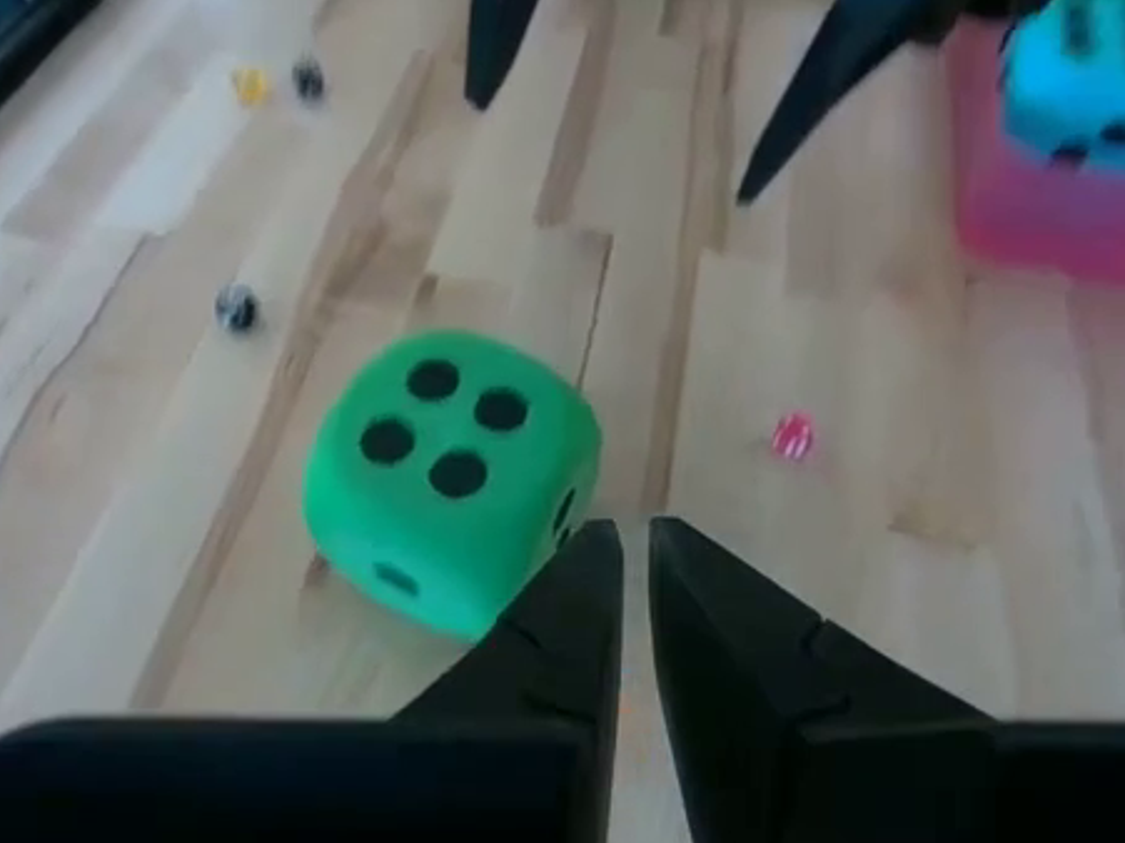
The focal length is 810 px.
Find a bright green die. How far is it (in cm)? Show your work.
Location: (452, 460)
Opposite edges: (354, 585), (538, 364)
Size in the image = sqrt((538 - 354)^2 + (585 - 364)^2) = 288 px
True size ≈ 9.3 cm
Distance = focal length * true size / size in the image = 810 * 9.3 / 288 = 26.2 cm
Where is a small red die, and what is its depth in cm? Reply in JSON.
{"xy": [796, 435], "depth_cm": 33.6}
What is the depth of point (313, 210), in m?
0.417
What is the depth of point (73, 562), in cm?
30.7
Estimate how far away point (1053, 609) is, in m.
0.305
